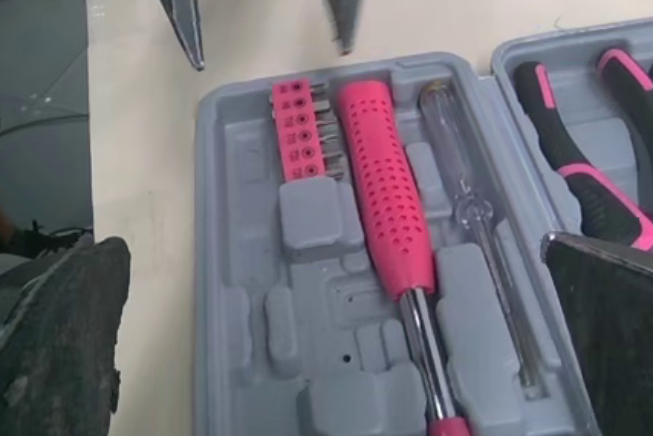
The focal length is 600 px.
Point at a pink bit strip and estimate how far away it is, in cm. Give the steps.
Position in the image: (297, 124)
Endpoints: (275, 134), (317, 126)
Size in pixels = √((317 − 275)² + (134 − 126)²) = 43 px
True size ≈ 1.7 cm
Distance = focal length × true size / size in pixels = 600 × 1.7 / 43 = 23.7 cm
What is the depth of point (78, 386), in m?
0.076
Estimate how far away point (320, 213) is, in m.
0.219
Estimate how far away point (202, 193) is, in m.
0.227
